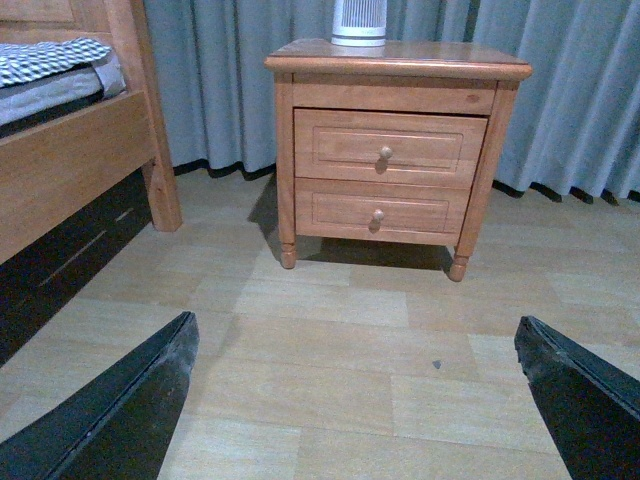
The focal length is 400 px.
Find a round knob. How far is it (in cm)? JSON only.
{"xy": [385, 152], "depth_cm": 77.6}
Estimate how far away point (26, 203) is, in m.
0.604
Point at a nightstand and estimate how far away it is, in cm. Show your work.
Pixel: (392, 130)
Edge pixels: (278, 147), (496, 164)
Apparent span = sqrt((496 - 278)**2 + (164 - 147)**2) = 219 px
Real span ~ 42.1 cm
Depth = focal length * real span / apparent span = 400 * 42.1 / 219 = 76.9 cm
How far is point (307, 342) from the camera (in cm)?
77.0
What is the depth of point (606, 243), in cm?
112.0
